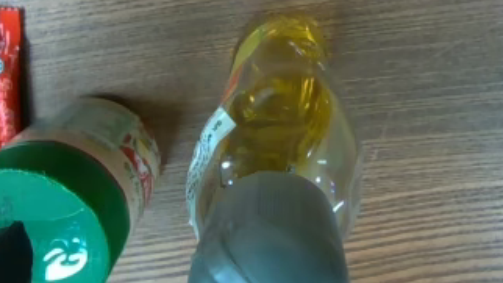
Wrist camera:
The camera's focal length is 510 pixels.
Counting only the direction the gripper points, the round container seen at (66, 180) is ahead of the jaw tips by 0.074 m.
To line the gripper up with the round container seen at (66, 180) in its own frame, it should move 0.074 m left and 0.039 m down.
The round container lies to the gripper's left.
